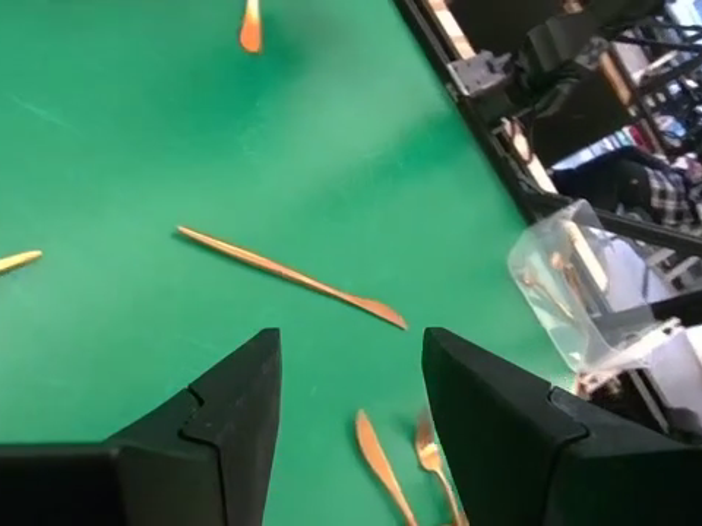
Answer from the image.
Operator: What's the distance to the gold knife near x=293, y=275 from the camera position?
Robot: ~0.356 m
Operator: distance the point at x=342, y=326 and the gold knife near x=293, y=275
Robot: ~0.060 m
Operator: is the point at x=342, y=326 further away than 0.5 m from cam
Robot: no
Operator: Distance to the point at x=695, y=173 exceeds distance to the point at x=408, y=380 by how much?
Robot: ~1.900 m
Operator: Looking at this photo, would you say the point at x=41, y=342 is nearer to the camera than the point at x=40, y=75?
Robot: yes
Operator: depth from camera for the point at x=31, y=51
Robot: ~0.273 m
